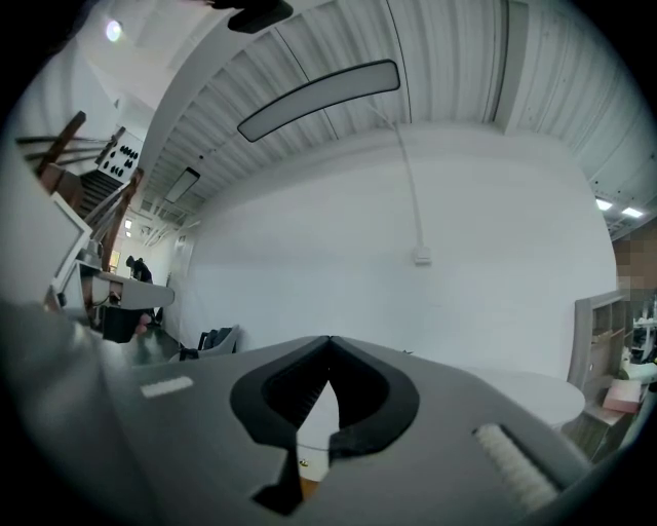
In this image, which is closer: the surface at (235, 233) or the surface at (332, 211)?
The surface at (332, 211).

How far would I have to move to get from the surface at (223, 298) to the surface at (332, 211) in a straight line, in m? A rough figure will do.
~1.3 meters.

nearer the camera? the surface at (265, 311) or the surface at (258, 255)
The surface at (265, 311).

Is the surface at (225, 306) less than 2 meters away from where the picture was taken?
Yes.

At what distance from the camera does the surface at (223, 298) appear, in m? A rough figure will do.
~1.3 meters.

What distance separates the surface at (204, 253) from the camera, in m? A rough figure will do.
~1.7 meters.

